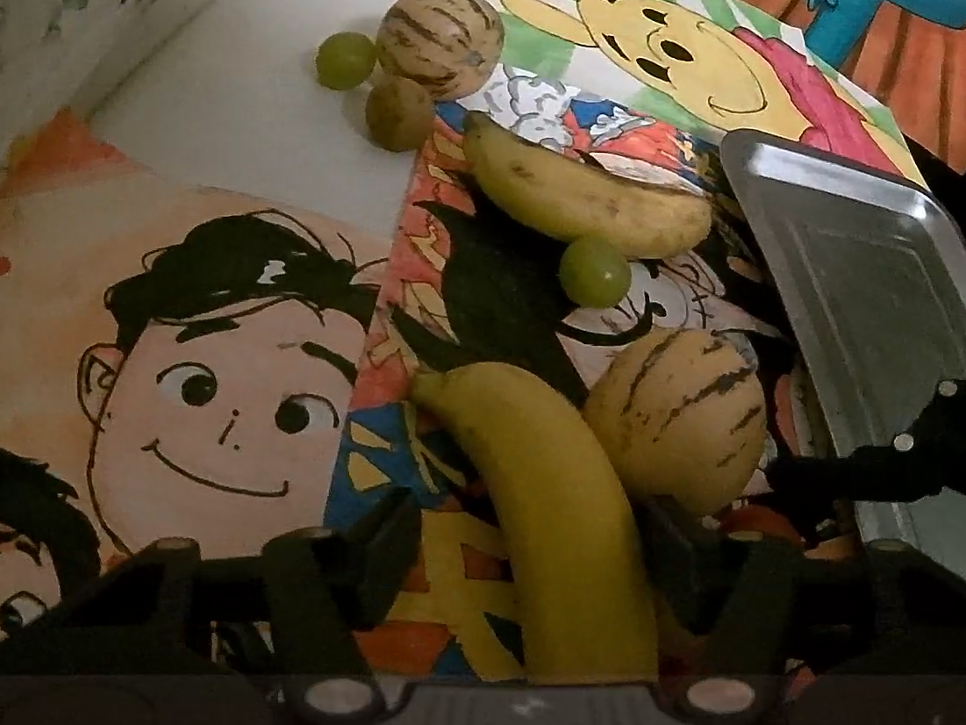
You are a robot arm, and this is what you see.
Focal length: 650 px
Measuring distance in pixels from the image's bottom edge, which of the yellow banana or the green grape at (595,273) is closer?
the yellow banana
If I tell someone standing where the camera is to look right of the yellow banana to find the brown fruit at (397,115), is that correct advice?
no
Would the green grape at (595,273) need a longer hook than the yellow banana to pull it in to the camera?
yes
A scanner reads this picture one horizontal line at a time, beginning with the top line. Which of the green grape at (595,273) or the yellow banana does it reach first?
the green grape
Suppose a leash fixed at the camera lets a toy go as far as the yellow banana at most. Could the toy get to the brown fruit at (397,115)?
no
